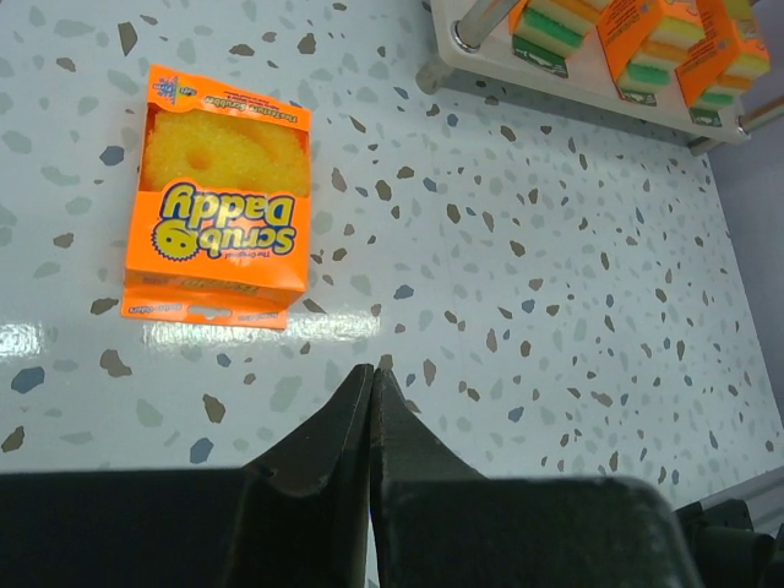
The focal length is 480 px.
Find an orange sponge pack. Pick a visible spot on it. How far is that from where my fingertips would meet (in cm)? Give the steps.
Where the fingertips would meet: pixel (373, 377), depth: about 14.8 cm
Orange sponge pack: pixel (216, 256), depth: about 28.0 cm
Ahead = object depth - fingertip depth = 28.0 - 14.8 = 13.2 cm
Right of the fingertips: about -10.0 cm
Down from the fingertips: about -4.9 cm
Distance = sqrt(ahead^2 + right^2 + down^2) = sqrt(13.2^2 + (-10.0)^2 + (-4.9)^2) = 17.3 cm
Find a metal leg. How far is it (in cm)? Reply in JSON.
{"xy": [467, 39], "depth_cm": 38.9}
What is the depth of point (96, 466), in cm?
26.3
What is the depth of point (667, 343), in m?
0.546
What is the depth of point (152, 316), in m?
0.293
